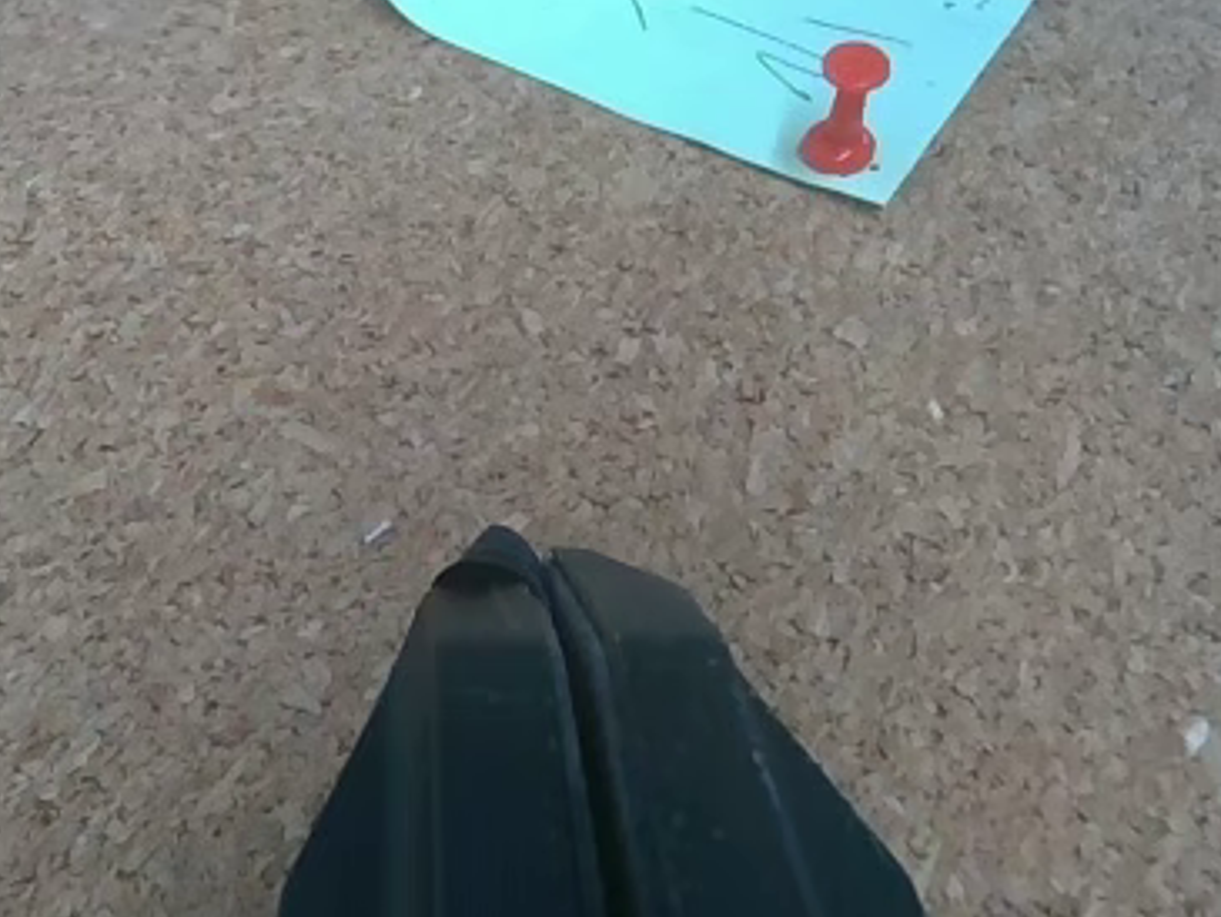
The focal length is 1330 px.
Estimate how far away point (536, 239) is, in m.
0.136
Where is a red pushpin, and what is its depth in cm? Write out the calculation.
Pixel: (837, 112)
Opposite edges: (831, 171), (863, 41)
Apparent span = sqrt((863 - 831)^2 + (171 - 41)^2) = 134 px
Physical span: about 1.4 cm
Depth = focal length * physical span / apparent span = 1330 * 1.4 / 134 = 13.9 cm
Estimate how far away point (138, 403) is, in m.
0.121
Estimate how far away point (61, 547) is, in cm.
11.0
